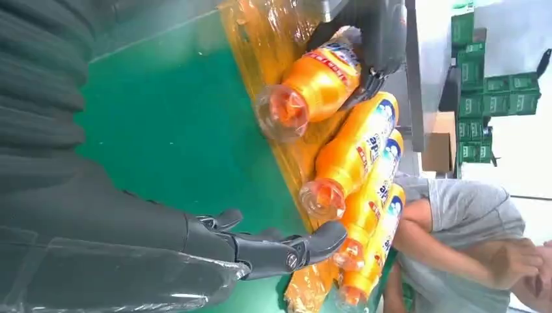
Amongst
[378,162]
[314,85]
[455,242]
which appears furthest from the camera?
[455,242]

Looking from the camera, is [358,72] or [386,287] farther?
[386,287]

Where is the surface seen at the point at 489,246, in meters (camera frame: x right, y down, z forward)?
(0.521, 0.214, 0.682)

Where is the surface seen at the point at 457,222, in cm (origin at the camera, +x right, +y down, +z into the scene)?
(47.6, 16.8, 73.1)

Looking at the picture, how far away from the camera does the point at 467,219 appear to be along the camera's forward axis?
72.5 centimetres

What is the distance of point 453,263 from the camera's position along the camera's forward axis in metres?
0.679

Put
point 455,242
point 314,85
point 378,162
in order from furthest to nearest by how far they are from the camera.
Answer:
point 455,242 → point 378,162 → point 314,85

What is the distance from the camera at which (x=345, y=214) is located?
1.531ft

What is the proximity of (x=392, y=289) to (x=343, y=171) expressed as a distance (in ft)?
1.965

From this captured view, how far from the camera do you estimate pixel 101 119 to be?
20.1cm

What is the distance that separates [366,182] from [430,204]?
373 mm

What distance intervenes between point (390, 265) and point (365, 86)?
0.642m

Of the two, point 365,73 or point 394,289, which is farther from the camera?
point 394,289

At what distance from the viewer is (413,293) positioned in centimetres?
80.0

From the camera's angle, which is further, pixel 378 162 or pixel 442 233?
pixel 442 233

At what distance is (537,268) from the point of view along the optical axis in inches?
23.74

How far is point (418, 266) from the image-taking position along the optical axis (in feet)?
2.514

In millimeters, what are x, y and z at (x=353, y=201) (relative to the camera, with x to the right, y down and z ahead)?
(130, 72, 475)

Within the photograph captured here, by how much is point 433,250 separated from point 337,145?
0.491 m

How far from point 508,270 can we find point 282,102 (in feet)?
2.212

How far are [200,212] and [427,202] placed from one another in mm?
683

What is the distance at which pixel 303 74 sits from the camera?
32.0 cm

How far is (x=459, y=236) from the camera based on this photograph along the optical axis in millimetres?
722
